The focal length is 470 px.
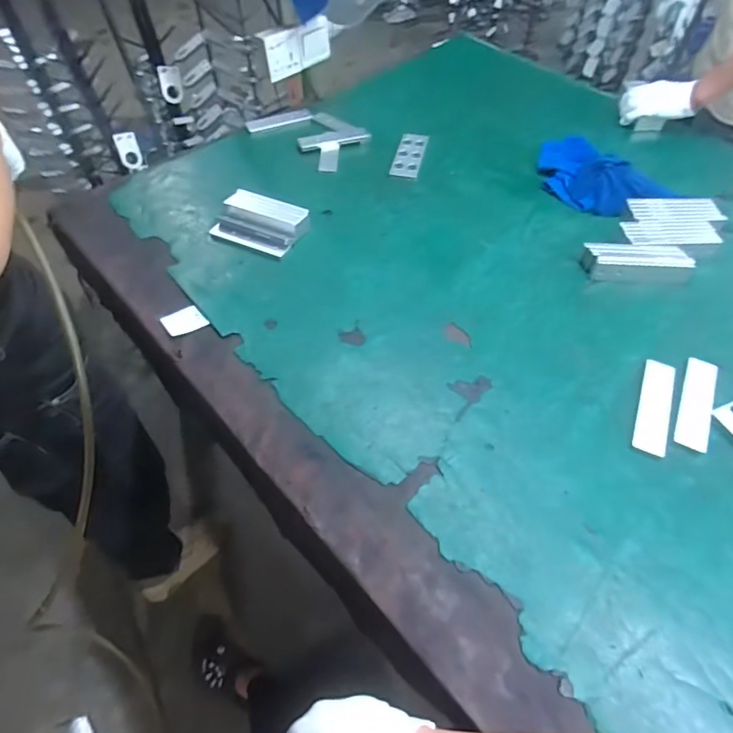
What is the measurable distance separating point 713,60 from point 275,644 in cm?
159.0

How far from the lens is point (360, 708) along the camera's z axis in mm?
362

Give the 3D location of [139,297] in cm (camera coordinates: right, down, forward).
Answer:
(-37.5, -11.4, 77.8)

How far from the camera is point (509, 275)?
795 mm

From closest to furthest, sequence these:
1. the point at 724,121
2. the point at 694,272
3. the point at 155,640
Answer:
the point at 694,272
the point at 724,121
the point at 155,640

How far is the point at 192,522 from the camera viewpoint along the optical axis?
1.275 meters

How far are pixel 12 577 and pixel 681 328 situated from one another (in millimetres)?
1669

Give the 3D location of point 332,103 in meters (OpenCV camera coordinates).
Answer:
(-0.080, -0.610, 1.091)

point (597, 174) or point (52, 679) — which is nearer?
point (597, 174)

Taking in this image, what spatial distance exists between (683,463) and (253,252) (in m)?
0.733

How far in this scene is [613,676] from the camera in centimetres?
46.6

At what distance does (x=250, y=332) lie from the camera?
0.727 m

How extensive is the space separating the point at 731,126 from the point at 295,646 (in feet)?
4.812

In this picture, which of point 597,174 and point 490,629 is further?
point 597,174

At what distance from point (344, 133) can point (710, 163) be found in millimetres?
767

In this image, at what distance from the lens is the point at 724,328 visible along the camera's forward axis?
2.356 ft

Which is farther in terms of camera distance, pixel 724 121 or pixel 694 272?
pixel 724 121

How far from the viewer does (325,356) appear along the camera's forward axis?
2.333 ft

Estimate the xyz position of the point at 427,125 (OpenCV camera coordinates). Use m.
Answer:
(0.141, -0.556, 1.084)

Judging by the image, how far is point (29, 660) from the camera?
1.179m

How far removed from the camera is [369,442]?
2.037 ft

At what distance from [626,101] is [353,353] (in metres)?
0.859

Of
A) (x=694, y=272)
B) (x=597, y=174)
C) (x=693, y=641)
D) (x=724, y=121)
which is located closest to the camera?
(x=693, y=641)
